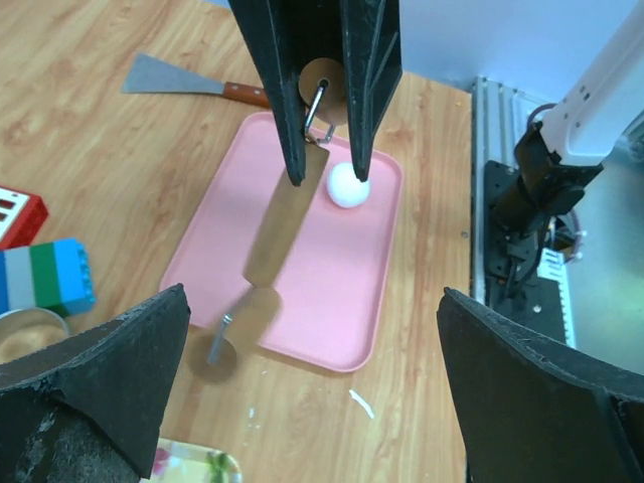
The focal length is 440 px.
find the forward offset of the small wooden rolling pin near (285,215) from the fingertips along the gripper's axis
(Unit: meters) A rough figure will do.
It's 0.07 meters.
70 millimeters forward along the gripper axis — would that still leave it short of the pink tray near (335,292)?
Yes.
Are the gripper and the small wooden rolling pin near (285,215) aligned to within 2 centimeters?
No.
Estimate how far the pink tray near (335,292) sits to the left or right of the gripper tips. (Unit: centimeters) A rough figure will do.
Estimate: 2 centimeters right.
